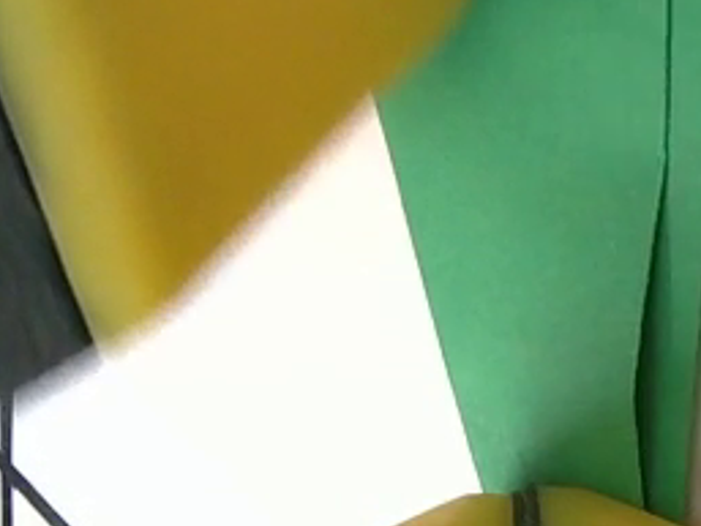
[request] Please determine how far apart the surface at (156, 28) and the paper at (565, 36) are.
A) 32 mm
B) 54 mm
[reply] A
[request] Please report the distance between the lens and the paper at (565, 36).
A) 195 mm
B) 78 mm
C) 308 mm
D) 123 mm
[reply] B
[request] Say whether the surface at (241, 511) is located less than 300 mm from the camera that shot this.
A) No
B) Yes
[reply] B
[request] What's the distance from my viewpoint to the surface at (156, 28)?
A) 18 mm
B) 10 mm
C) 34 mm
D) 62 mm
[reply] D
